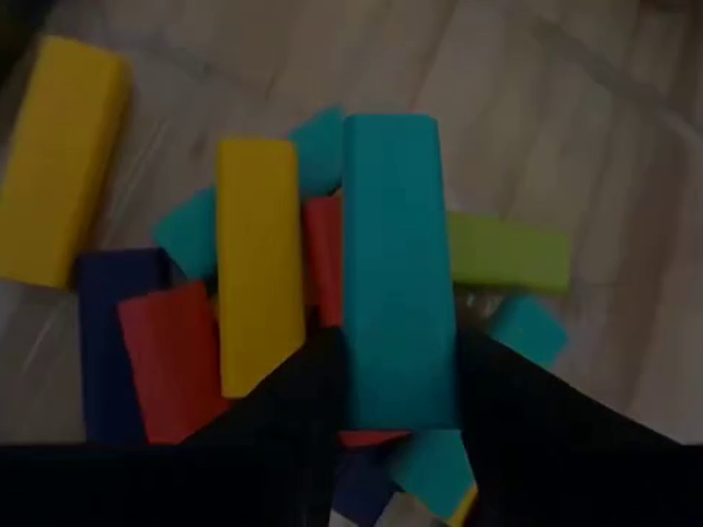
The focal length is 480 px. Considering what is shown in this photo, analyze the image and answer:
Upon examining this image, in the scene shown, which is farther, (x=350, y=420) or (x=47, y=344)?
(x=47, y=344)

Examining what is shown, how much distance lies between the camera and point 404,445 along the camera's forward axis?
0.143 metres

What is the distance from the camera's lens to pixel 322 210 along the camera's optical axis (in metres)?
0.143

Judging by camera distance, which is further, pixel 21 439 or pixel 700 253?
pixel 700 253

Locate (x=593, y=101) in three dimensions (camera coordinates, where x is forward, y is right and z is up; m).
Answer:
(0.217, 0.113, 0.075)

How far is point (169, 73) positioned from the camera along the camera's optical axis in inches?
6.71

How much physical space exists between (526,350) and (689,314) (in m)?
0.118

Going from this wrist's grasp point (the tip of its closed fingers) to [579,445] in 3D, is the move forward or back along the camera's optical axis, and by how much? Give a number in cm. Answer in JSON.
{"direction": "back", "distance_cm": 5.2}

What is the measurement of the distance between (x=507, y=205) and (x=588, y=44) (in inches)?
3.69

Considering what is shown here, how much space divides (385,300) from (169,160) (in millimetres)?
107

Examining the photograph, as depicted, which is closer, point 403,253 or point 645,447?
point 645,447

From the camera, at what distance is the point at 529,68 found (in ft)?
0.691

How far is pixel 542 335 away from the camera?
158 millimetres

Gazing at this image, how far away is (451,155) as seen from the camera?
195 mm

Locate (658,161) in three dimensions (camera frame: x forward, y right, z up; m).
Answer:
(0.223, 0.148, 0.049)

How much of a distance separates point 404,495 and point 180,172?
14.1cm

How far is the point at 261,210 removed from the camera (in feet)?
0.456

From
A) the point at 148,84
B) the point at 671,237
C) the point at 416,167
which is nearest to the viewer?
the point at 416,167

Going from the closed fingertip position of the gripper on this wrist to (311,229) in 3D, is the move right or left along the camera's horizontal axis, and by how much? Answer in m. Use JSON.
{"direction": "left", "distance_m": 0.025}

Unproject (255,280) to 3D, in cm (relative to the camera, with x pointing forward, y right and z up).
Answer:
(13.6, -2.7, -0.5)

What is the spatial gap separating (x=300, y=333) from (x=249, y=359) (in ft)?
0.052

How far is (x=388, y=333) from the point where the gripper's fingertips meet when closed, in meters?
0.015

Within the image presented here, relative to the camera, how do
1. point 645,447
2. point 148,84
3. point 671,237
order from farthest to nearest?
point 671,237, point 148,84, point 645,447

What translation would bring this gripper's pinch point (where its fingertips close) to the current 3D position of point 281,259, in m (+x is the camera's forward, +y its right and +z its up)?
(0.029, -0.033, 0.021)

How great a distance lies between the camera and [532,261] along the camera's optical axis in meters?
0.171

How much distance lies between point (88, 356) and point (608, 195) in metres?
0.215

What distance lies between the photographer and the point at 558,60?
21.5 cm
